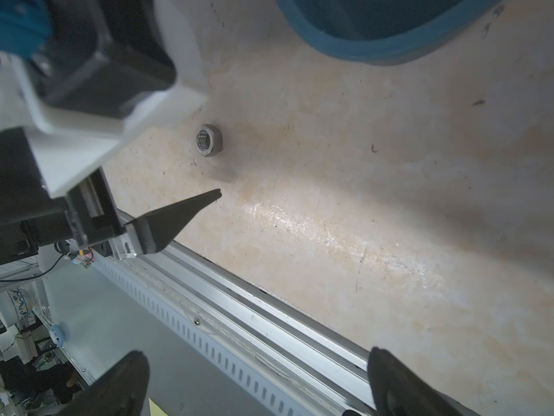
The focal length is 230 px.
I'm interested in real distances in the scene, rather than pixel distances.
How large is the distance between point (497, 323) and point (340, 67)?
0.566 feet

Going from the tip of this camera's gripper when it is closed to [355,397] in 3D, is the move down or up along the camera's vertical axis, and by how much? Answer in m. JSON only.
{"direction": "down", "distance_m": 0.098}

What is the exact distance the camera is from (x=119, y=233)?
5.28 inches

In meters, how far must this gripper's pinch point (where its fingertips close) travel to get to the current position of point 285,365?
0.169

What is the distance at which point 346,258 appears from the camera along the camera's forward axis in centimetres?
18.1

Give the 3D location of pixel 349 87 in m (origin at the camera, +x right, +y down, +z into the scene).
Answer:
(0.046, -0.071, 0.157)

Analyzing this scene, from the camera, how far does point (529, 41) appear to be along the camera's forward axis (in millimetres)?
120

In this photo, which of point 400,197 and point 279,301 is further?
point 279,301

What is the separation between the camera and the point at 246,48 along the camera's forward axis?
0.184m

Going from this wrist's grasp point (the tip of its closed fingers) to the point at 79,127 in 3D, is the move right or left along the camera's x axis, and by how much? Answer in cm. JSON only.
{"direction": "left", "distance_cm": 5.7}

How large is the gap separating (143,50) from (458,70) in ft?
0.490

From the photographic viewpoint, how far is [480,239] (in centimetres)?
14.1

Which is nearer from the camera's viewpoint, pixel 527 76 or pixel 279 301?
pixel 527 76

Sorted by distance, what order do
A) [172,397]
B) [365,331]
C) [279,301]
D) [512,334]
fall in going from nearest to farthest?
1. [512,334]
2. [365,331]
3. [279,301]
4. [172,397]

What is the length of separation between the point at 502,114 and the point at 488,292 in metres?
0.091

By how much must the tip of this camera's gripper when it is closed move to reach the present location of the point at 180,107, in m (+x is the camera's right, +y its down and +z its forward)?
(-0.026, -0.087, -0.014)

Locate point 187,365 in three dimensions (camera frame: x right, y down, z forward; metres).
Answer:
(-0.130, 0.214, 0.317)

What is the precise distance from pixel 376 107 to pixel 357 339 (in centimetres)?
16.2

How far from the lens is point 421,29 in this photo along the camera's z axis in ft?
0.272

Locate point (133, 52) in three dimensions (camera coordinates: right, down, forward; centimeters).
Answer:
(-3.8, -3.8, 6.1)

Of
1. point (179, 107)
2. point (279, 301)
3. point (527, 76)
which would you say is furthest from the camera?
point (279, 301)

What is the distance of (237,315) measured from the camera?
251mm

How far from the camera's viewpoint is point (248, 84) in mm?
189

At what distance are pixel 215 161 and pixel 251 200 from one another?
5.1 cm

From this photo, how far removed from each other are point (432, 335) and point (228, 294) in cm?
18.6

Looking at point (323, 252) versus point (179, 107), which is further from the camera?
point (323, 252)

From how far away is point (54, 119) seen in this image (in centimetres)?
6.8
